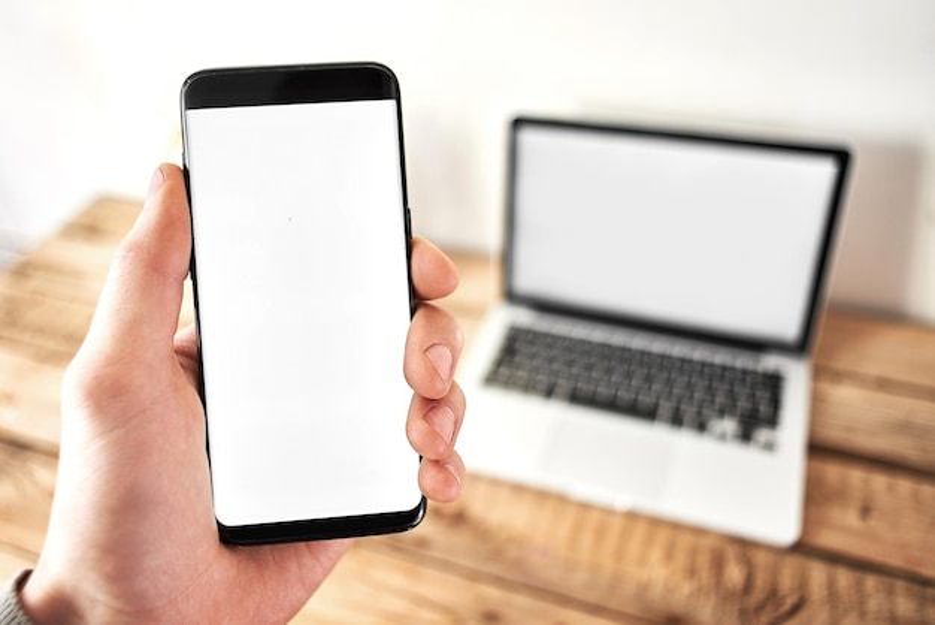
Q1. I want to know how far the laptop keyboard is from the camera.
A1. 1.066 m

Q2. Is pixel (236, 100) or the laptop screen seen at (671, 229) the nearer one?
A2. Pixel (236, 100)

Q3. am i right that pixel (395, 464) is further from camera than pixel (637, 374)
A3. No

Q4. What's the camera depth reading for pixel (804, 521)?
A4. 0.980 m

